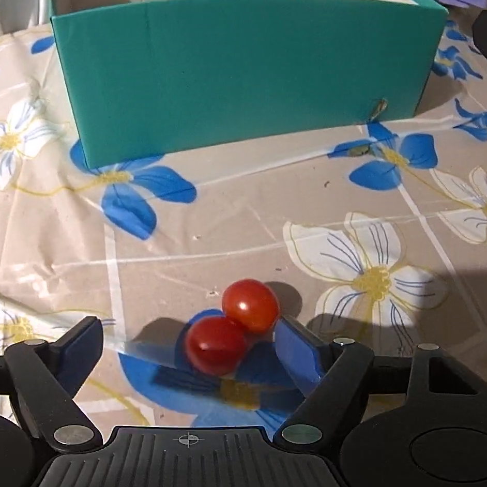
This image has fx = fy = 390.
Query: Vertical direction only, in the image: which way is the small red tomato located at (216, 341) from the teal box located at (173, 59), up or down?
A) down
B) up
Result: A
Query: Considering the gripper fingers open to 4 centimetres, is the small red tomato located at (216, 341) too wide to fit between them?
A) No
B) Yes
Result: A
